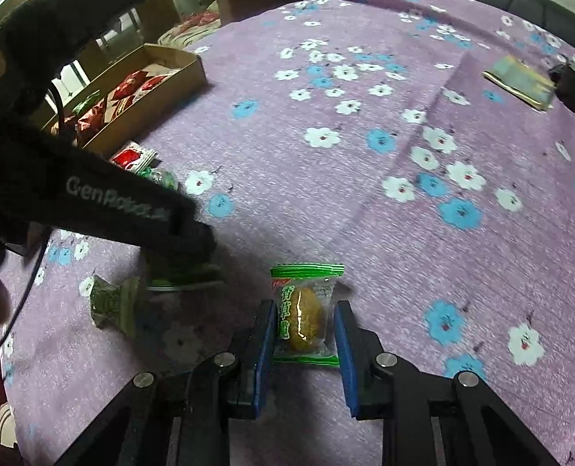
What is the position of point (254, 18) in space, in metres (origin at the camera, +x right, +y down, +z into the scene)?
(-0.067, -0.385, 0.377)

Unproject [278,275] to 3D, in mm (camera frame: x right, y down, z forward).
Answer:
(-5, 22, 136)

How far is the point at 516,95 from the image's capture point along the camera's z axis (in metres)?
0.185

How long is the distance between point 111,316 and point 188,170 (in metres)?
0.123

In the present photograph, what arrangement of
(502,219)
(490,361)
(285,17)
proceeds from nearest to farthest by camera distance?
(490,361), (502,219), (285,17)

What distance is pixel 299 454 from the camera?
9.7 centimetres

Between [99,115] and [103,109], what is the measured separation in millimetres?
12

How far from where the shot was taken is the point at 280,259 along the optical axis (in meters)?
0.149

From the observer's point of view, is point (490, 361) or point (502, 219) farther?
point (502, 219)

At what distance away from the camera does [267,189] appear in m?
0.176

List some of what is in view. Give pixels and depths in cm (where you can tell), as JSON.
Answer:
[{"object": "egg packet", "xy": [306, 314], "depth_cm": 10.8}, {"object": "bedspread", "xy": [397, 225], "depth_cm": 14.5}, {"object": "book", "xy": [519, 81]}, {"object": "cardboard box", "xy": [154, 91], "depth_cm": 22.9}]

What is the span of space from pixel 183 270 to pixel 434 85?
0.255 metres

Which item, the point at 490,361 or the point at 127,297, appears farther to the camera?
the point at 127,297

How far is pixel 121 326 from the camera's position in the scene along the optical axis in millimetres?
130

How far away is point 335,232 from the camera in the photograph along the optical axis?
15.1 cm

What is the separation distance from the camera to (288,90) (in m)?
0.232

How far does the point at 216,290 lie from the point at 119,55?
3288mm

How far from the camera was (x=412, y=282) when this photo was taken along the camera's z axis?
5.04 inches
